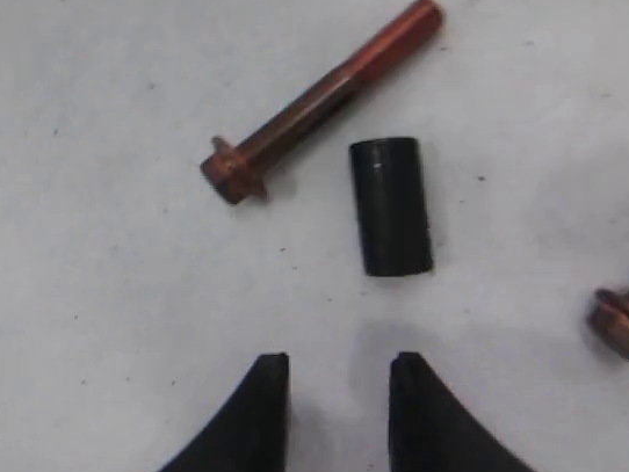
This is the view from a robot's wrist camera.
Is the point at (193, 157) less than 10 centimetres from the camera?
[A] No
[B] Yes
A
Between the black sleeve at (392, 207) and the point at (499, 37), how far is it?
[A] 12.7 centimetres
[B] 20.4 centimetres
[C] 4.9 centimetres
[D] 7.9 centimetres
C
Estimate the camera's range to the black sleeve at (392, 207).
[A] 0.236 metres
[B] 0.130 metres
B
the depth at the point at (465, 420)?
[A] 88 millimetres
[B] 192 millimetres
A
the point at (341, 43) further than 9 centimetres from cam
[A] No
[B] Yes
B
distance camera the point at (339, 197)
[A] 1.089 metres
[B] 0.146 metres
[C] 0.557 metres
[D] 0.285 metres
B
